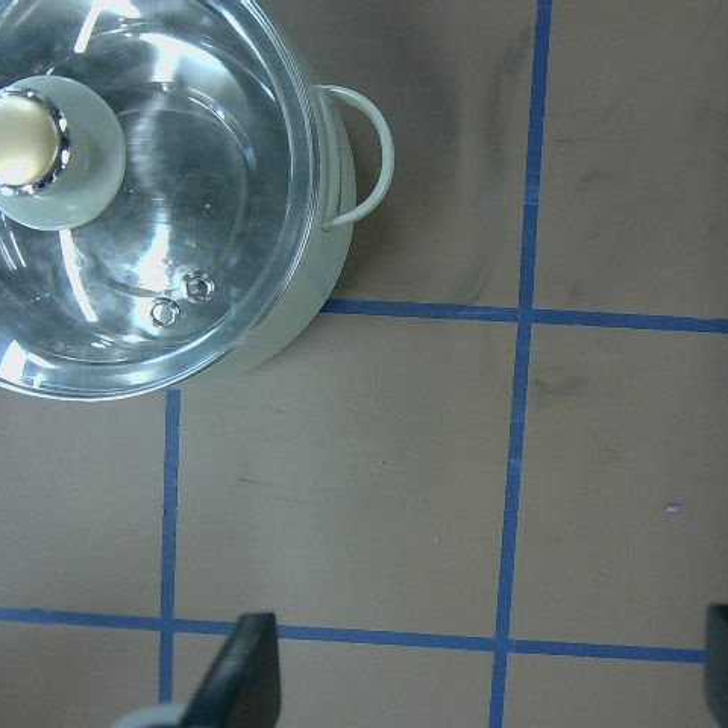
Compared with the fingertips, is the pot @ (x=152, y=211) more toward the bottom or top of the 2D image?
Top
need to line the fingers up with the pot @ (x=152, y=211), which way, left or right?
Left
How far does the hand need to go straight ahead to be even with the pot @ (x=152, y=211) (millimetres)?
Roughly 220 mm
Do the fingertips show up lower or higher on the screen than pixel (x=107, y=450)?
Lower
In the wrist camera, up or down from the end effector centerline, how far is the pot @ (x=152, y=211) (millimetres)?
119 mm up
